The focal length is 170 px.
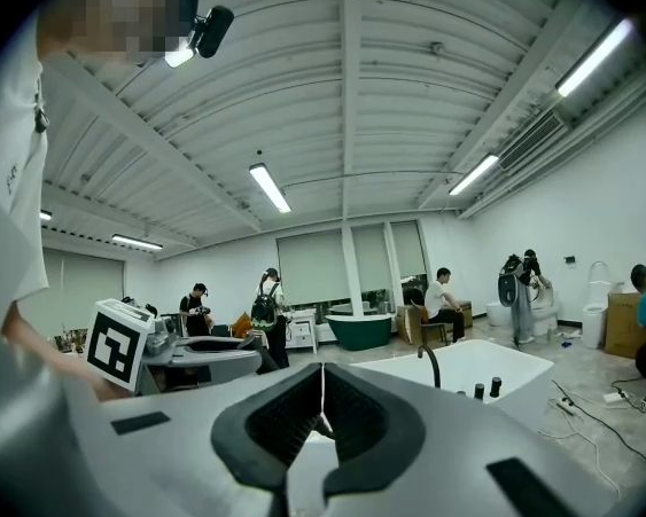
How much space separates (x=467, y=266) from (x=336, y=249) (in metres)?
3.00

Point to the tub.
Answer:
[498, 374]

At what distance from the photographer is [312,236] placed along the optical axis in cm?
380.5

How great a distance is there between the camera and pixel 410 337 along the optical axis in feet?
8.46

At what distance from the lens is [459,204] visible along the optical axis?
3.29 metres

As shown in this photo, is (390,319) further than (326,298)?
No

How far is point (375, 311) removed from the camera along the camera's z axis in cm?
351.6

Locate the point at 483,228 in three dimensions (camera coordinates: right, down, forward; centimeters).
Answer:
(352.4, -73.5, 300.7)

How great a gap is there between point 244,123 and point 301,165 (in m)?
0.91

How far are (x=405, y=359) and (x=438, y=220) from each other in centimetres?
360.0

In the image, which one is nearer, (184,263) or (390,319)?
(390,319)

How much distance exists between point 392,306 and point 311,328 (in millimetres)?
1828

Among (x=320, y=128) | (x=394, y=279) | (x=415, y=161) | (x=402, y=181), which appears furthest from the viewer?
(x=394, y=279)

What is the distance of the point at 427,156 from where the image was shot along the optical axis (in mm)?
2115

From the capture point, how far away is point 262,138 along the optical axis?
1.63 metres

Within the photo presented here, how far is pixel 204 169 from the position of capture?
181.3 cm

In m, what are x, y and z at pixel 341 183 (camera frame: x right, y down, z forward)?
(0.291, -1.209, 2.709)

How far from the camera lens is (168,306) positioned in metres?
3.62
